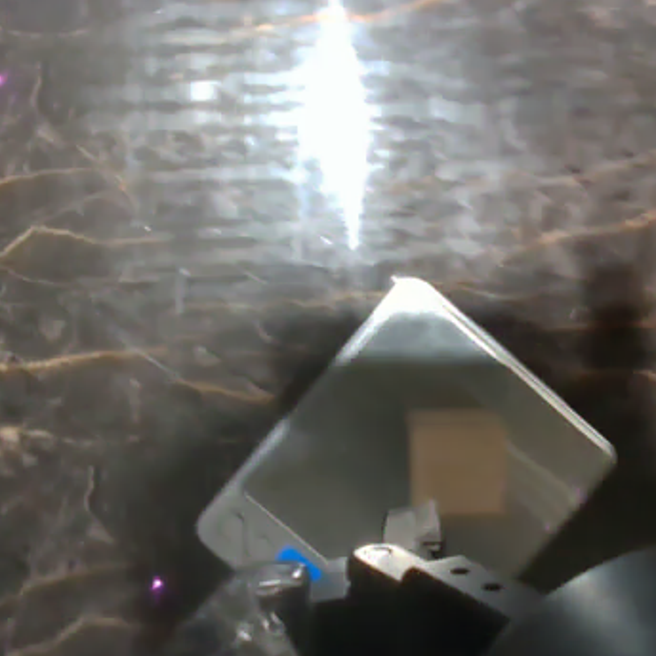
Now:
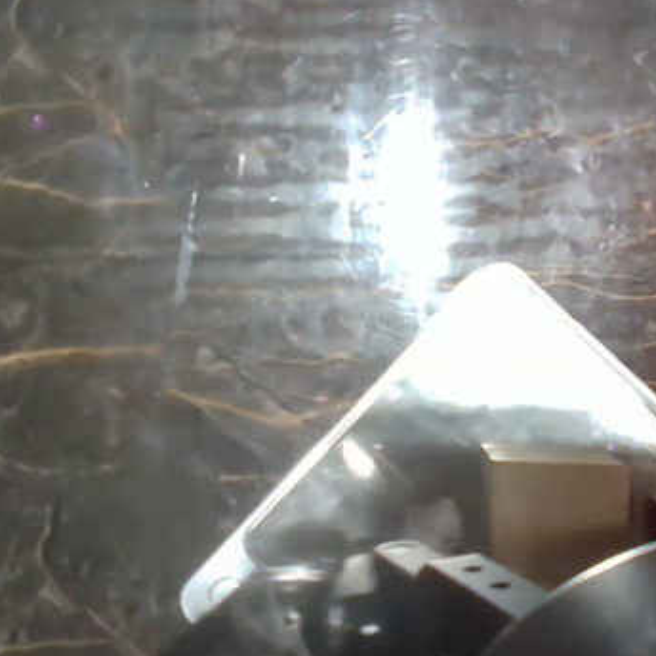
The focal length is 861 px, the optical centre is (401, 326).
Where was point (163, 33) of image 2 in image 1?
[153, 114]
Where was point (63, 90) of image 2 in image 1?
[78, 158]
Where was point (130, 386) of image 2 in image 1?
[146, 378]
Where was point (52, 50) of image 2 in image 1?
[67, 128]
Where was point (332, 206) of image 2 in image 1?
[289, 239]
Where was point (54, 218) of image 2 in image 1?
[79, 256]
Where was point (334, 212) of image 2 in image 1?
[290, 243]
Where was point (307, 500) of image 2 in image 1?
[283, 452]
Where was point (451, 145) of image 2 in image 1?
[372, 191]
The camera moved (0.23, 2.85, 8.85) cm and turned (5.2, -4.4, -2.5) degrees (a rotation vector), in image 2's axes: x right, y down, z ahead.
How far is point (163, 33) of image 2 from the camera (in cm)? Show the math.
In image 1: (153, 114)
Lens distortion: small
Corrected for the turn = (153, 114) rotated by (-5.2, 4.4, 2.5) degrees = (234, 190)
Shift in y = 190 - 33 = 157 px
Pixels from centre = 190 - 326 = -136 px
Depth = (focal length × move down - pixels from centre × move ahead) / shift = (861 × 2.85 - (-136) × 8.85) / 157 = (2453.85 - (-1203.6)) / 157 = 3657.45 / 157 = 23.3 cm
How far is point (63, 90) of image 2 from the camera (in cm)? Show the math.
In image 1: (78, 158)
Lens distortion: small
Corrected for the turn = (78, 158) rotated by (-5.2, 4.4, 2.5) degrees = (161, 229)
Shift in y = 229 - 90 = 139 px
Pixels from centre = 229 - 326 = -97 px
Depth = (focal length × move down - pixels from centre × move ahead) / shift = (861 × 2.85 - (-97) × 8.85) / 139 = (2453.85 - (-858.45)) / 139 = 3312.3 / 139 = 23.8 cm
